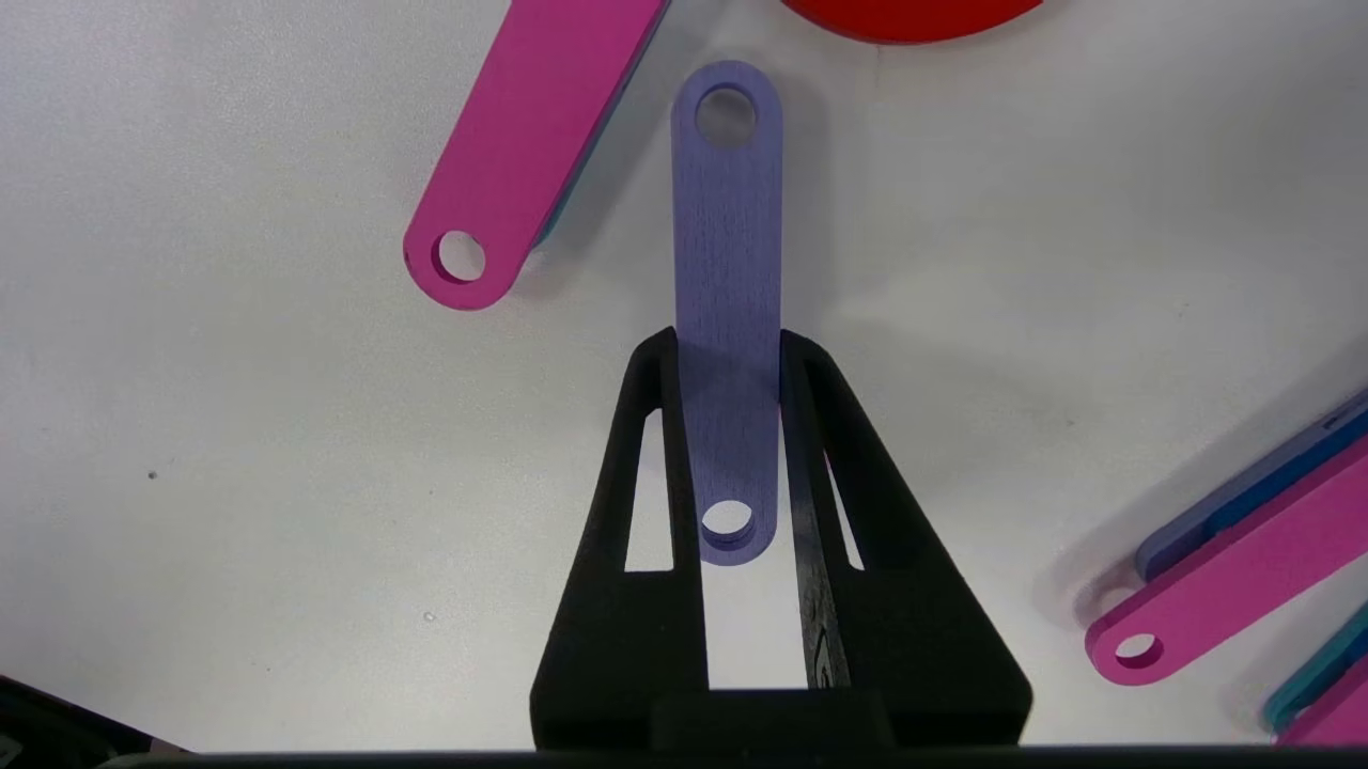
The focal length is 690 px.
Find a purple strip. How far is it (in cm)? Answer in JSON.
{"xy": [727, 234], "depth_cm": 11.1}
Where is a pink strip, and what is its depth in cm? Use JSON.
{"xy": [525, 140], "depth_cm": 11.3}
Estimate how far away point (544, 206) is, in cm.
11.7
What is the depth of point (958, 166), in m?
0.122
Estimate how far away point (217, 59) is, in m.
0.121
